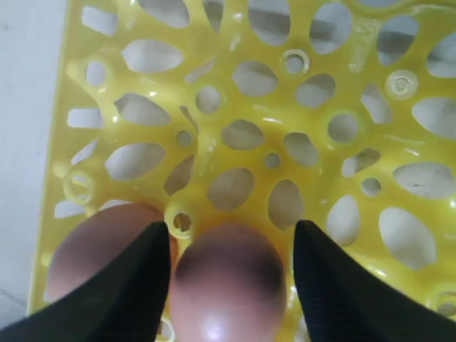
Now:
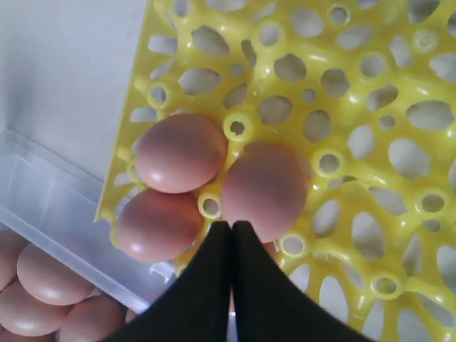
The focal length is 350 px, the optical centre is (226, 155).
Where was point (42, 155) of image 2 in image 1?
out of view
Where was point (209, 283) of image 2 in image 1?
on the gripper
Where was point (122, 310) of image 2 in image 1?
out of view
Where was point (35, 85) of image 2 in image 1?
out of view
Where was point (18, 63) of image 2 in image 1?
out of view
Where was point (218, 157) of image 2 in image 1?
hidden
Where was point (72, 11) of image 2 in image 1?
out of view
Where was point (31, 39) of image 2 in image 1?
out of view
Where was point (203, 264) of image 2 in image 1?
on the gripper
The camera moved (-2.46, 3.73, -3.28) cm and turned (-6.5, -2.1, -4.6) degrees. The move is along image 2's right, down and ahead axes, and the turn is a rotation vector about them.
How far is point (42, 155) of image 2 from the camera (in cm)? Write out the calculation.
In image 1: out of view, so can't triangulate
Estimated depth ≈ 27.8 cm
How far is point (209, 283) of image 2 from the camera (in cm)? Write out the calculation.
In image 1: it moves with the camera, so can't triangulate
Estimated depth ≈ 7.9 cm
